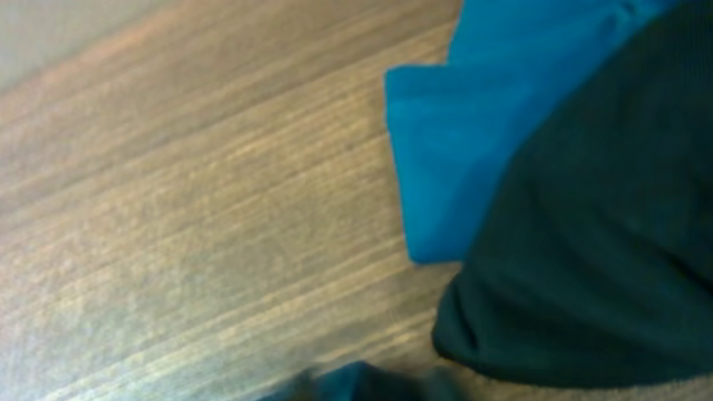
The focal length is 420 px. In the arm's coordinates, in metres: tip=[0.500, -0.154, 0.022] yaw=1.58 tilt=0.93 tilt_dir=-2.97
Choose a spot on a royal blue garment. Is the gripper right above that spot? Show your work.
Royal blue garment: pixel (468, 104)
Going straight down, the gripper lands at: (400, 393)
Gap right in the image ≈ 0.027 m
Gap up in the image ≈ 0.095 m
Image right, in the arm's axes = (cos(yaw), sin(yaw)) = (cos(1.58), sin(1.58)) = (-0.009, 1.000)
Image up, in the arm's axes = (-sin(yaw), cos(yaw)) = (-1.000, -0.009)
Move = gap right · image right + gap up · image up = 0.027 · (-0.009, 1.000) + 0.095 · (-1.000, -0.009) = (-0.095, 0.026) m
New position = tip + move = (0.500, -0.154) + (-0.095, 0.026) = (0.405, -0.128) m
Distance to move = √((-0.095)² + 0.026²) = 0.098 m
Lined up (within 0.02 m)? 0.098 ≥ 0.02, so no
